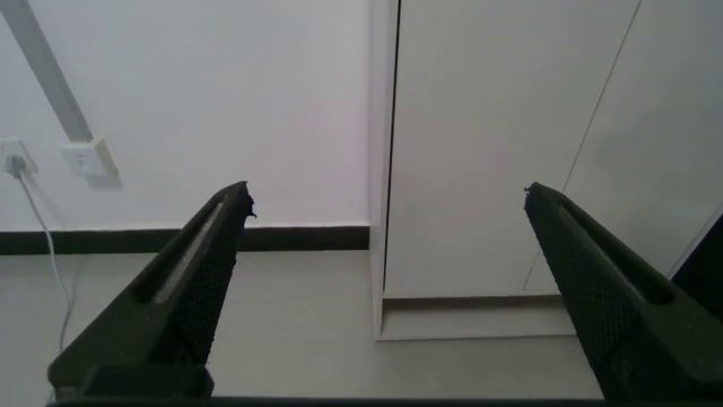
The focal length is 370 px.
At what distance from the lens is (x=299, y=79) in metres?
0.71

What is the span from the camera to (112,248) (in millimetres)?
917

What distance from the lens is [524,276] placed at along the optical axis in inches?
25.80

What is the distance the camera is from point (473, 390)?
26.88 inches

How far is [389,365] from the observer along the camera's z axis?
2.404ft

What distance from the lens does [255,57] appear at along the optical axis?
0.69 meters

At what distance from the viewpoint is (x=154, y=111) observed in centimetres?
73.7

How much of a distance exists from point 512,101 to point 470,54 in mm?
85

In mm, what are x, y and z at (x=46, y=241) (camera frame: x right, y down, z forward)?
(-774, 82, 900)

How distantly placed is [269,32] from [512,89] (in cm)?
44.9

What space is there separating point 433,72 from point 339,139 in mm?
377

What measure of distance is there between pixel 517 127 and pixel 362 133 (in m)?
0.36

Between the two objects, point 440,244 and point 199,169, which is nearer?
point 440,244

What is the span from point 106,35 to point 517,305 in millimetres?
972

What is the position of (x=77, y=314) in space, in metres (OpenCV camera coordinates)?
(-0.622, 0.236, 0.801)

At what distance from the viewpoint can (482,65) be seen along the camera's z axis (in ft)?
1.40

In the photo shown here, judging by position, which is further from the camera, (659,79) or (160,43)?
(160,43)

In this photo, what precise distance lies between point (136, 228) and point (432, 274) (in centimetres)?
72.9

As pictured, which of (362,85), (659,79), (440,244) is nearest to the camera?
(659,79)

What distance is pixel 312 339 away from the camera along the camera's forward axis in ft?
2.53

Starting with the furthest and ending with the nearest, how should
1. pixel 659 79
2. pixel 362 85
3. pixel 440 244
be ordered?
pixel 362 85
pixel 440 244
pixel 659 79

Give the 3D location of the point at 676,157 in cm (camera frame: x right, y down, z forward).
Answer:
(45.2, -7.2, 50.7)

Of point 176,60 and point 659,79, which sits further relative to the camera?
point 176,60
